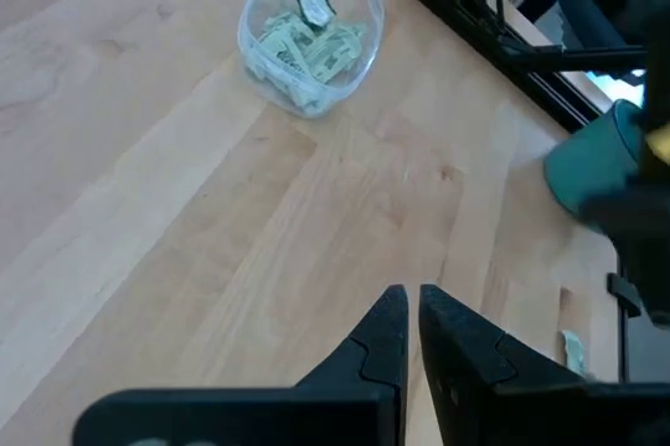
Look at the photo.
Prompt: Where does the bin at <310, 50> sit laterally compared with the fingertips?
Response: Left 6.1 centimeters.

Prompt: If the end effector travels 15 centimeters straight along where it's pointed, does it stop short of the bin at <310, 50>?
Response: Yes.

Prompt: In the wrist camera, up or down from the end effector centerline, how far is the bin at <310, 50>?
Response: Up 8.0 centimeters.

